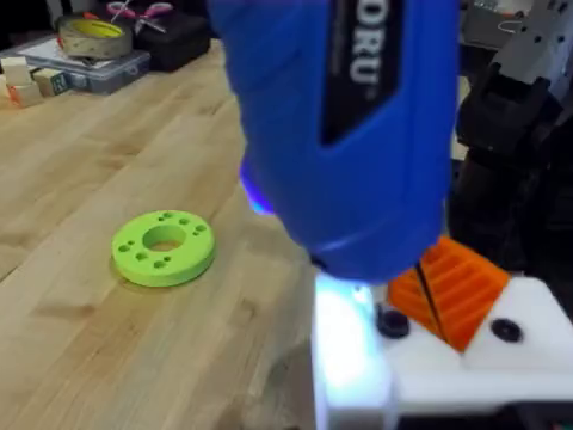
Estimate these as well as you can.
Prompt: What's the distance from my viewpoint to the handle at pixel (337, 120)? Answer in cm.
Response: 7.7

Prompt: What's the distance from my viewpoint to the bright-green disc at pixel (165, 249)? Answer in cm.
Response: 40.6

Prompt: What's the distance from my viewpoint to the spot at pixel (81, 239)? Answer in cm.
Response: 41.3

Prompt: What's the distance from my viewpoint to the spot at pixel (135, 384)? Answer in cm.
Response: 30.0

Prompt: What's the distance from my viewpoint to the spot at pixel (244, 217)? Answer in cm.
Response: 45.7

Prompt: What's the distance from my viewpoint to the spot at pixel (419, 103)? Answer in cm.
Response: 7.7

